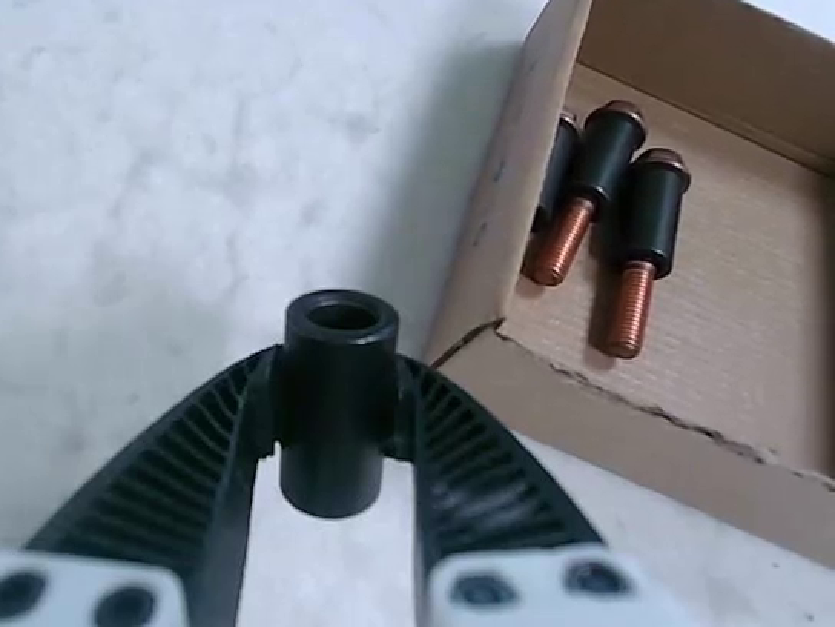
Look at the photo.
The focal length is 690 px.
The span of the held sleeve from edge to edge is 21 mm.
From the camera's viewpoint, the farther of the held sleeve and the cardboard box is the cardboard box.
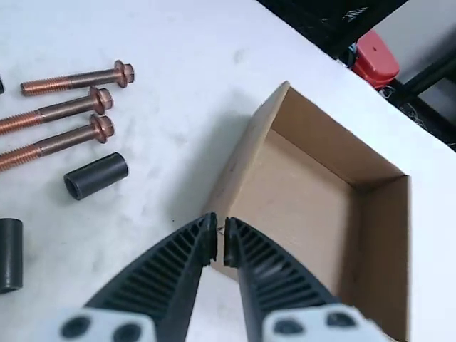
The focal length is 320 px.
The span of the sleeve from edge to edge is 19 mm.
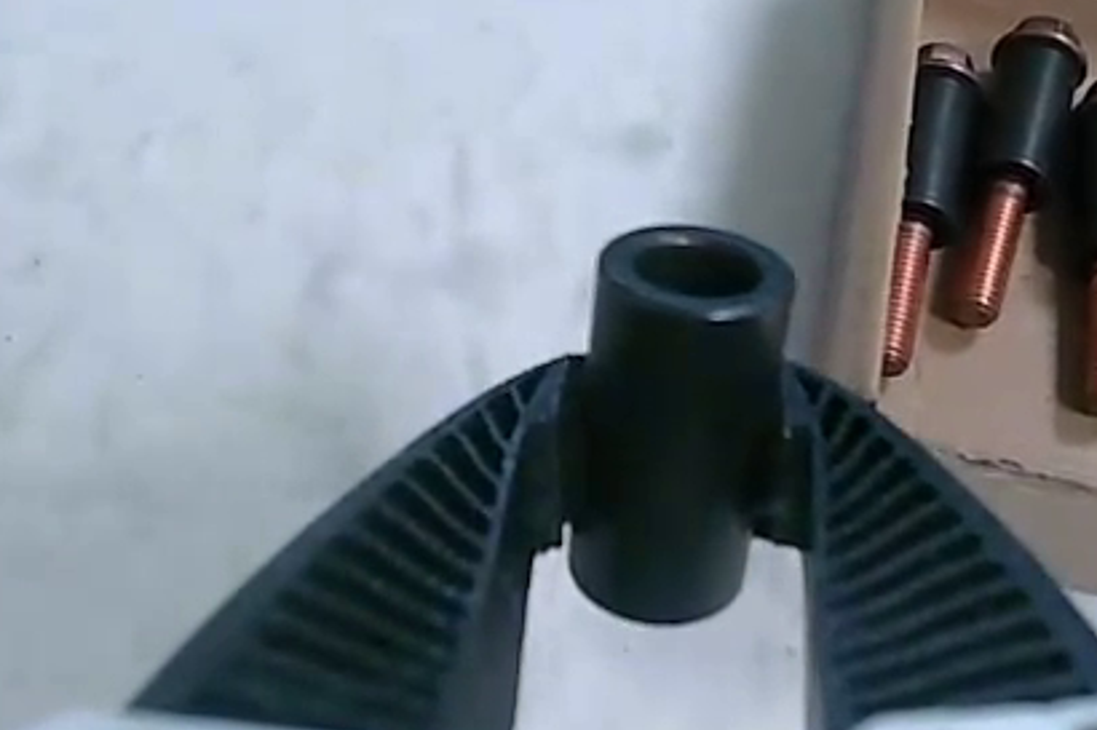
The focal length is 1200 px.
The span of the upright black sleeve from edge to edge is 23 mm.
